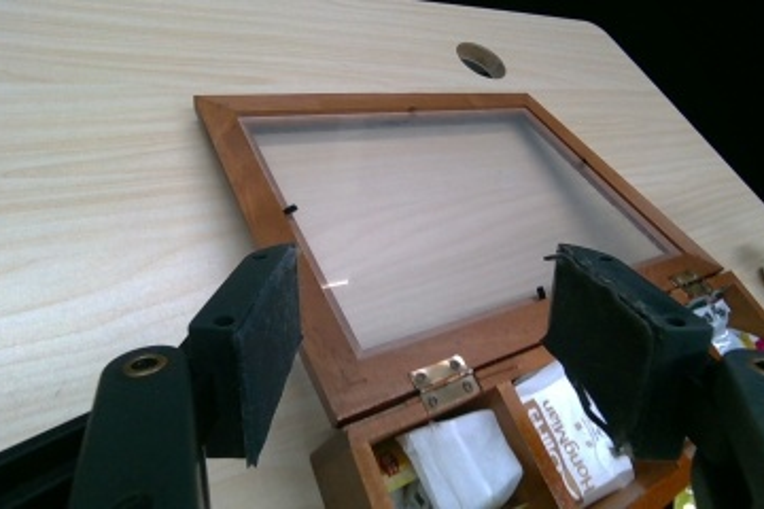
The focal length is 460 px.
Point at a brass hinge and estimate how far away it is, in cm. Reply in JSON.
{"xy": [446, 384], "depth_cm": 16.8}
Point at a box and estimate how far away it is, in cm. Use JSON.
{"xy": [427, 189], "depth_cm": 29.4}
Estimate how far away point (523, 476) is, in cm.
16.5
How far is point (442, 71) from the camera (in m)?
0.38
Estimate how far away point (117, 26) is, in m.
0.28
